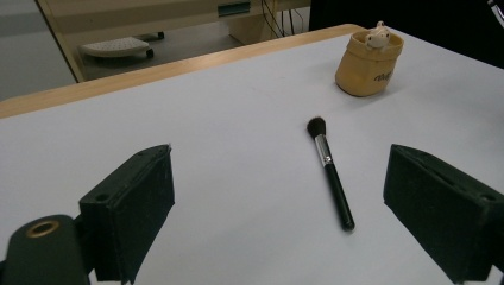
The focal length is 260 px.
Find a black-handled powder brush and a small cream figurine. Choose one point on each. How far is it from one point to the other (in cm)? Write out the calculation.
Black-handled powder brush: pixel (315, 127), depth ~ 31.9 cm
Small cream figurine: pixel (378, 37), depth ~ 33.0 cm
Difference across the image ~ 14.5 cm
Depth difference = 33.0 - 31.9 = 1.1 cm
Distance = sqrt(difference across the image**2 + depth difference**2) = sqrt(14.5**2 + 1.1**2) = 14.5 cm
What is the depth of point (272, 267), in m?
0.21
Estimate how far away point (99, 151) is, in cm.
30.0
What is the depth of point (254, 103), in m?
0.38
